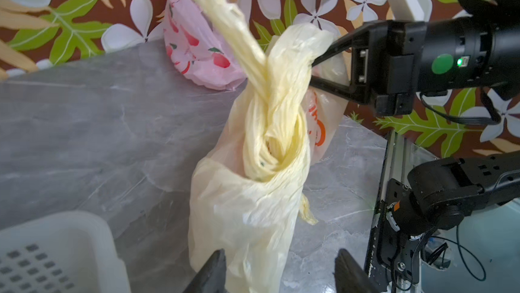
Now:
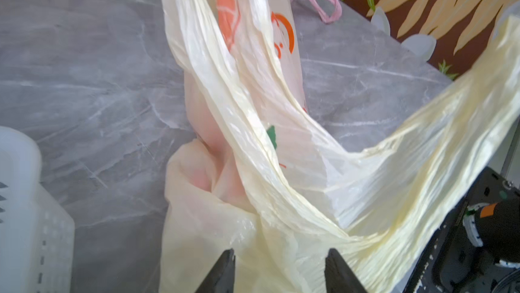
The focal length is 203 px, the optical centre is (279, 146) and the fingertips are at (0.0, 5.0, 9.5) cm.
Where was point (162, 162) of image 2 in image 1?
[166, 222]
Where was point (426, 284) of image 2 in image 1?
[375, 265]
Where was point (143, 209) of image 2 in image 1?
[157, 265]
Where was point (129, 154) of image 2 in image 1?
[134, 221]
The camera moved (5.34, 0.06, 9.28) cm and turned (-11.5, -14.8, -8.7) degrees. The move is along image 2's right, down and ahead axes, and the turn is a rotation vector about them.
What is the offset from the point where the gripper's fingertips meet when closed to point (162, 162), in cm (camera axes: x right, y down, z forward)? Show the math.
In image 1: (166, 222)
Lens distortion: small
Corrected for the turn = (166, 222) rotated by (11.5, 14.8, 8.7) degrees = (225, 162)
Shift in x = 225 − 162 = 63 px
Pixels from centre = 225 − 279 = -54 px
Depth = (focal length × move right − pixels from centre × move ahead) / shift = (203 × 5.34 − (-54) × 9.28) / 63 = (1084.02 − (-501.12)) / 63 = 1585.14 / 63 = 25.2 cm
Right of the camera ≈ -14.5 cm
Down from the camera ≈ 1.8 cm
From the fingertips = (right, down, depth) − fingertips = (-14.5, 1.8, 25.2) − (0.0, 5.0, 9.5) = (-14.5, -3.2, 15.7) cm
Would the fingertips close on that exact spot? no
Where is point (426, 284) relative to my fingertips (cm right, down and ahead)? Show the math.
In image 1: (375, 265)
Lens distortion: small
Corrected for the turn = (375, 265) rotated by (11.5, 14.8, 8.7) degrees = (416, 246)
Shift in y = 246 − 284 = -38 px
Pixels from centre = 246 − 146 = 100 px
Depth = (focal length × move down − pixels from centre × move ahead) / shift = (203 × 0.06 − 100 × 9.28) / (-38) = (12.18 − 928) / (-38) = -915.82 / (-38) = 24.1 cm
Right of the camera ≈ 17.5 cm
Down from the camera ≈ 15.3 cm
From the fingertips = (right, down, depth) − fingertips = (17.5, 15.3, 24.1) − (0.0, 5.0, 9.5) = (17.5, 10.3, 14.6) cm
Would the fingertips close on that exact spot? no
